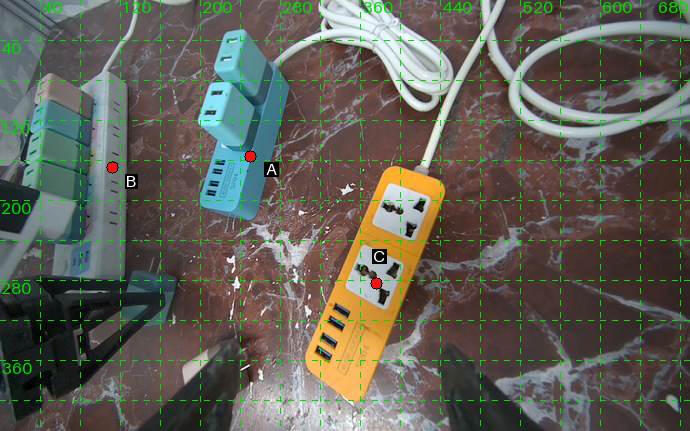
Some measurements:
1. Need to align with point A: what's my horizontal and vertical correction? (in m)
left: 0.088 meters, then up: 0.030 meters
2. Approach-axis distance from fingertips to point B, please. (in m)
0.250 meters
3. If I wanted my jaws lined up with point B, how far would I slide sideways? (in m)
left: 0.300 meters
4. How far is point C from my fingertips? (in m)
0.088 meters
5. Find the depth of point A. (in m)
0.241 meters
